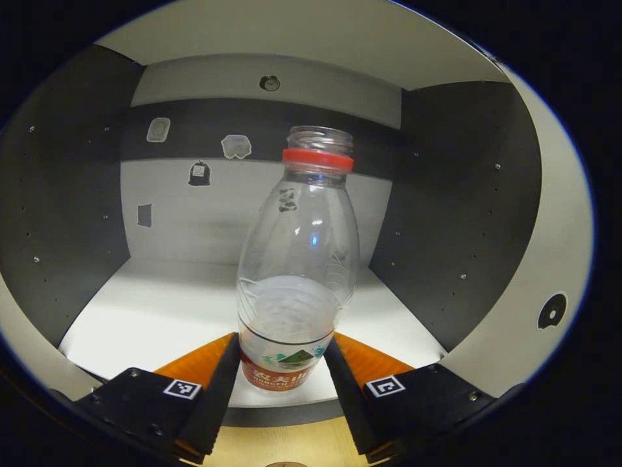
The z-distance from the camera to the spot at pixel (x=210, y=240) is thirty-two centimetres.
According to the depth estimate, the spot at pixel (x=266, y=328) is nine centimetres from the camera.
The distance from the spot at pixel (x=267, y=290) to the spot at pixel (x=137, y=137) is thirty-six centimetres.
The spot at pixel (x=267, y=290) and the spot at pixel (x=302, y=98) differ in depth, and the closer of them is the spot at pixel (x=267, y=290).
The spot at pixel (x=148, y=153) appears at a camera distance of twenty-three centimetres.
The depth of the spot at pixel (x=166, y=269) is twenty-eight centimetres.
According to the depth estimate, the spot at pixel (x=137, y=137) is twenty-one centimetres from the camera.
